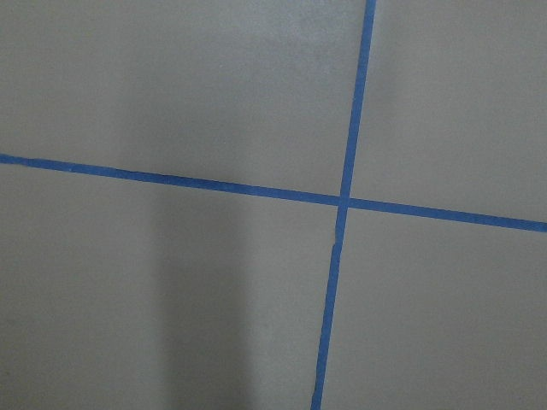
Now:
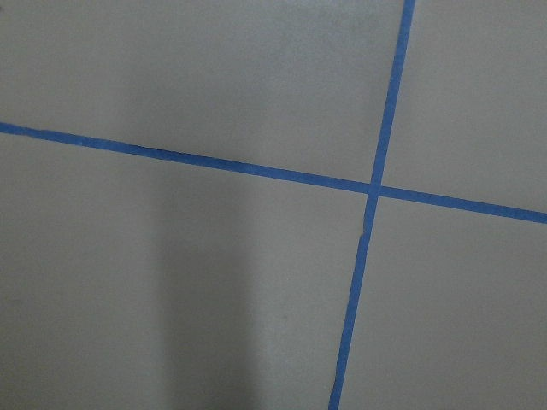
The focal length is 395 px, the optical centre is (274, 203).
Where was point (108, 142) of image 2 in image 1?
[95, 167]
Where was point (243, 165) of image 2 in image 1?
[221, 184]
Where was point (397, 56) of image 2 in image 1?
[358, 79]
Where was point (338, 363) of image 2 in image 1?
[319, 367]
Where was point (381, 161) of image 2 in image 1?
[349, 175]
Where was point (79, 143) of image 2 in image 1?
[69, 169]
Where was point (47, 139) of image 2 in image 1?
[38, 167]
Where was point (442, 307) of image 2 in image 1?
[413, 309]
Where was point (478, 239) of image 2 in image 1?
[442, 244]
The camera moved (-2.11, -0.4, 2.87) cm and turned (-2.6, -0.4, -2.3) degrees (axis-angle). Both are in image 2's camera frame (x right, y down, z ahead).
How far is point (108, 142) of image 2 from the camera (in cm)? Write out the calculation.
Same point in image 1: (95, 167)
Lens distortion: small
Corrected for the turn = (95, 167) rotated by (2.6, 0.4, 2.3) degrees = (99, 142)
Parallax in x = 99 - 108 = -9 px, too small to triangulate
Depth by eye ≈ 38.6 cm
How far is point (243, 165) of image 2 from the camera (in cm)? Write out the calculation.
Same point in image 1: (221, 184)
Lens distortion: small
Corrected for the turn = (221, 184) rotated by (2.6, 0.4, 2.3) degrees = (225, 164)
Parallax in x = 225 - 243 = -18 px
Pixels from centre = 225 - 274 = -49 px
Depth = (focal length · move right - pixels from centre · move ahead) / parallax = (395 · (-2.11) - (-49) · 2.87) / (-18) = (-833.45 - (-140.63)) / (-18) = -692.82 / (-18) = 38.5 cm
